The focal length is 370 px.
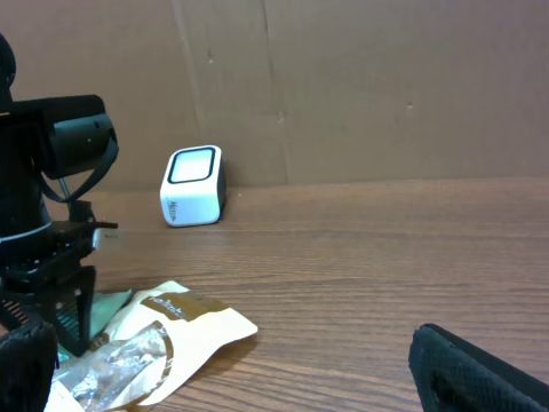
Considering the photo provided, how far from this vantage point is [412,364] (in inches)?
3.91

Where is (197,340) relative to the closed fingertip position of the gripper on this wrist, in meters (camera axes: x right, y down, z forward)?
(-0.058, 0.084, 0.226)

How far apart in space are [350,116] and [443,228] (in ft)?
0.719

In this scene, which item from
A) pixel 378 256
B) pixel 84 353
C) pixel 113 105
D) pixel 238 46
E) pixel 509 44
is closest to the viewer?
pixel 84 353

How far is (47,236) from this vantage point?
29.7 centimetres

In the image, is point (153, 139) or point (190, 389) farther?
point (153, 139)

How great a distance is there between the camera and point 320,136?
0.610m

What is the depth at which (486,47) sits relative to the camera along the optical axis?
1.667 ft

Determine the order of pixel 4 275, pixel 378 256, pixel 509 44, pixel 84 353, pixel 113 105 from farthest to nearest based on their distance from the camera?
pixel 113 105, pixel 509 44, pixel 378 256, pixel 84 353, pixel 4 275

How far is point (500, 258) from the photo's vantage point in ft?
1.336

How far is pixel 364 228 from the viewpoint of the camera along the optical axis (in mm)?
495

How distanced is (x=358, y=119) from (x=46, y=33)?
0.578m

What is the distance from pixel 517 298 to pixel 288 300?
20.5 centimetres

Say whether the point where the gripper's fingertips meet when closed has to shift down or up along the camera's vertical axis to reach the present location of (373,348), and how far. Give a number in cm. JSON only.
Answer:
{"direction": "down", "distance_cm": 8.5}

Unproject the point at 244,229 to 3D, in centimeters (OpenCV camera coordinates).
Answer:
(-4.5, 3.4, 53.2)

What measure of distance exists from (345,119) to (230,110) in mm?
190

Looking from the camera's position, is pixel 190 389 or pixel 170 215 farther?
pixel 170 215

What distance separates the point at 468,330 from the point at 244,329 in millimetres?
189

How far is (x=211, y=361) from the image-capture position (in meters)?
0.323

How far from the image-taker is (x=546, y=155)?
0.552 meters

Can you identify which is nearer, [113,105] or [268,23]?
[268,23]

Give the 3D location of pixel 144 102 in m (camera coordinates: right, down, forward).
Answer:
(-0.236, -0.188, 0.653)

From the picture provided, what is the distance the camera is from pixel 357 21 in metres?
0.524

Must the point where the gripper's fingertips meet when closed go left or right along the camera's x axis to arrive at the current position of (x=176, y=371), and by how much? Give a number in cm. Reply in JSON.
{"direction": "left", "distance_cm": 7.3}

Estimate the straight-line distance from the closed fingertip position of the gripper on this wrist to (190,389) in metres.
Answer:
0.244

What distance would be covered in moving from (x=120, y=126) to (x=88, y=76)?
4.18 inches

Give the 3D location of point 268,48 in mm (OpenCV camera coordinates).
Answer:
(-11, -240, 566)
